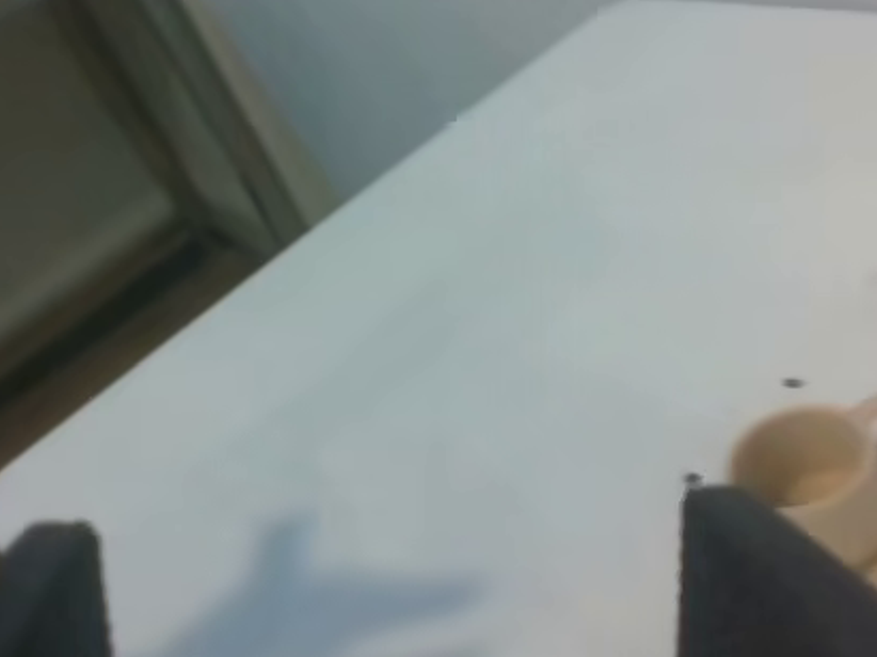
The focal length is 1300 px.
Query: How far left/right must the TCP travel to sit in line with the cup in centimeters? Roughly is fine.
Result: 19 cm right.
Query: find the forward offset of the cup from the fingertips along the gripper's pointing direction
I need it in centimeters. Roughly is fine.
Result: 32 cm.
